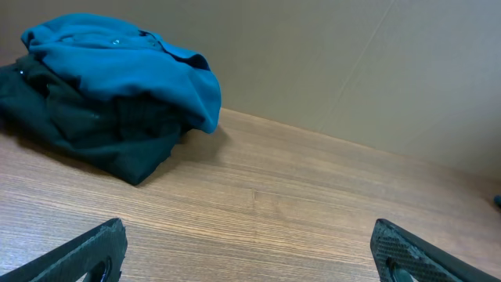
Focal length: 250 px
Relative to the cloth at (120, 132), the gripper is on the right.
Compared with the jaws, the blue fabric at (113, 59) is further to the left in the image.
The vertical direction in the image that takes the gripper away from the blue fabric at (113, 59) is down.
